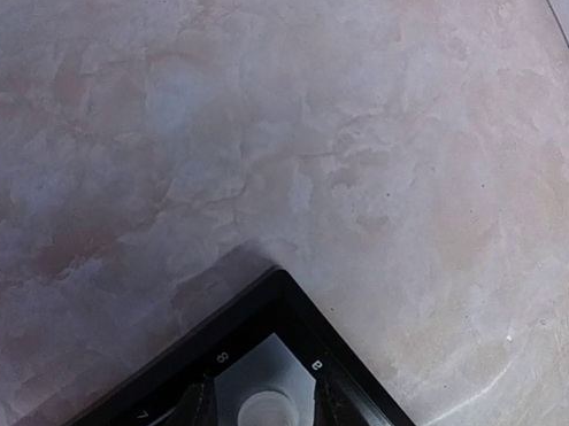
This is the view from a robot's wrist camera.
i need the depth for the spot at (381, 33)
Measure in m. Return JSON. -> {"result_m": 0.146}
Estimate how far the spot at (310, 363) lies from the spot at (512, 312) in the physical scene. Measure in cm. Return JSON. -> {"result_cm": 8.9}
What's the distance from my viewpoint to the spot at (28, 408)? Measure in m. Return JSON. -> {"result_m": 0.116}
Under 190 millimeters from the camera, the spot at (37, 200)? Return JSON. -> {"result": true}
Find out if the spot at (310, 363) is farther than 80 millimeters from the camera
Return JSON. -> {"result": true}
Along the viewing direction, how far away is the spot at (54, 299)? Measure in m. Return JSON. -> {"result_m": 0.122}
